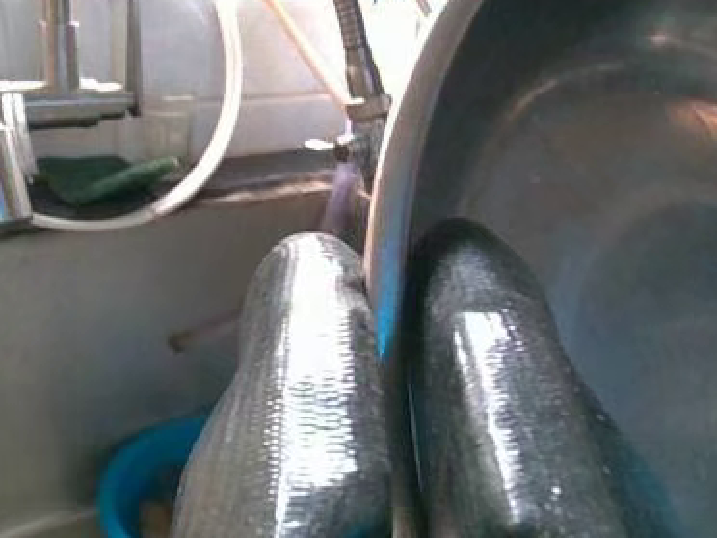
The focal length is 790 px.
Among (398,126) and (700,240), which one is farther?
(700,240)

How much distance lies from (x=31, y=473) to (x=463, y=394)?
499 millimetres

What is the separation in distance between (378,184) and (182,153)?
458 millimetres

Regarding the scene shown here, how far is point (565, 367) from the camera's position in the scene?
0.070 meters

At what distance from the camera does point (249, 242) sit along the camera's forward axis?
542mm

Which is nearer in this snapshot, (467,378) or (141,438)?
(467,378)

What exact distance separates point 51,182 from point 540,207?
39.4cm

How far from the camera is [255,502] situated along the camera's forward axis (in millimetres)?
57

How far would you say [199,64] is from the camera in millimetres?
532

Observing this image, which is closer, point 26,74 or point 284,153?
point 26,74

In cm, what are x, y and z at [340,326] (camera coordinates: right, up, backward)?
(-0.2, -0.5, -7.1)

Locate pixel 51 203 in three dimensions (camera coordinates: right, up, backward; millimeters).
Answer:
(-186, 40, -453)

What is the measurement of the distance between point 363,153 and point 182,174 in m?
0.168

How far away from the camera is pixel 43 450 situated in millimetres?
497

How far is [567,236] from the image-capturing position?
0.149m

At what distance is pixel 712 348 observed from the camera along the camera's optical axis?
0.164 meters

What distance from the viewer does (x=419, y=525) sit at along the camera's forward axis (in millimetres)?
75

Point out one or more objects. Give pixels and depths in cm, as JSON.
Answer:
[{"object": "bowl", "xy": [671, 269], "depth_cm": 16.2}]
